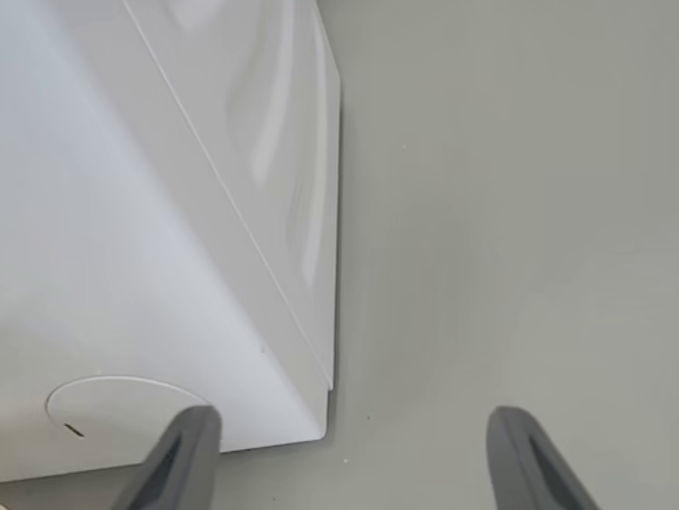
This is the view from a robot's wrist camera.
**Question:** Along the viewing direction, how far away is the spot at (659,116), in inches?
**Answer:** 21.4 in.

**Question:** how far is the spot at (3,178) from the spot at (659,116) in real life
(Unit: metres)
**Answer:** 0.480 m.

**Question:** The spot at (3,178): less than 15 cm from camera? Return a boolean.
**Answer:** False

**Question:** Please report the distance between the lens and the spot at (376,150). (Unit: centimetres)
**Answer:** 62.1 cm.

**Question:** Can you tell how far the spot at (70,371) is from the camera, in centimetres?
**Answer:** 37.2 cm.

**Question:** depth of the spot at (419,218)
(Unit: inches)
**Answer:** 21.8 in.

